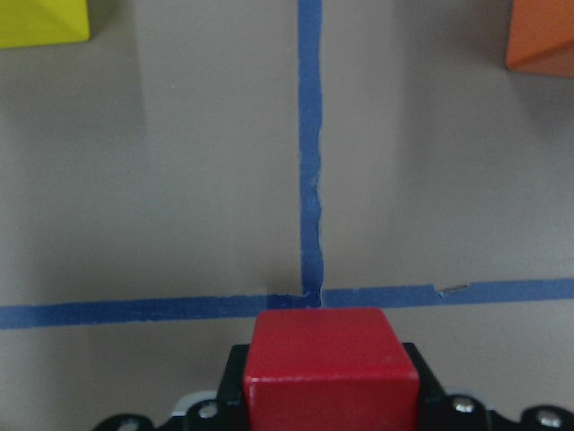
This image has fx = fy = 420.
### how much to move the arm left or right and up or down so it lines up with the orange block seen at 541,40
In the wrist camera view, aligning the jaws with the orange block seen at 541,40 takes a move of 8 centimeters right and 12 centimeters up.

### Check whether the red block seen at 326,370 sits less than 3 centimeters away from the jaw tips.
Nope

